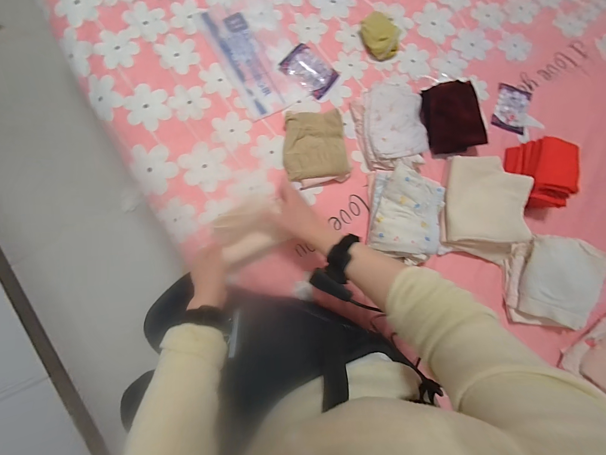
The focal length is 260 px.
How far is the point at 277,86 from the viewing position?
21.34 inches

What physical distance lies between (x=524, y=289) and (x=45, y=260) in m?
1.445

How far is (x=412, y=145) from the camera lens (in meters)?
0.524

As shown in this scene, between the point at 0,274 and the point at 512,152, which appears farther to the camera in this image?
the point at 0,274

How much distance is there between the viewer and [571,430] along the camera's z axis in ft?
0.527

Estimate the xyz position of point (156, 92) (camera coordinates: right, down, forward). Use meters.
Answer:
(-0.295, -0.271, 0.521)

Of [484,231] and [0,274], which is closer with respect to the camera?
[484,231]

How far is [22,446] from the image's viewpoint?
669 mm

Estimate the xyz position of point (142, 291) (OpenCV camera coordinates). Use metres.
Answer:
(-0.641, 0.256, 1.032)

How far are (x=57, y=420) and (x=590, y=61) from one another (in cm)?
168.4

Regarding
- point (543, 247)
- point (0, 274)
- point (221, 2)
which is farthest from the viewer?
point (0, 274)

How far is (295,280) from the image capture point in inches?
20.21

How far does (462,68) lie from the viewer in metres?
0.583

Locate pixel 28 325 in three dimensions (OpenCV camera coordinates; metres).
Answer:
(-0.907, 0.322, 0.853)

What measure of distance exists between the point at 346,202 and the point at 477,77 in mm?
435

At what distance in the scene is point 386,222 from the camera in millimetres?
477

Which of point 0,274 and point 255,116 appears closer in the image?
point 255,116

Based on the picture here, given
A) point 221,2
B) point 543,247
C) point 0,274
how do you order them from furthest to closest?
point 0,274, point 221,2, point 543,247

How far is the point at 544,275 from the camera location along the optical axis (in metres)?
0.489

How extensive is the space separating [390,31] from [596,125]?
512mm

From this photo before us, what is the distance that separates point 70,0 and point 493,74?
911mm

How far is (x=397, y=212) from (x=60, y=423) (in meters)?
1.111

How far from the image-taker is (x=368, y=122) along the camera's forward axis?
1.753ft
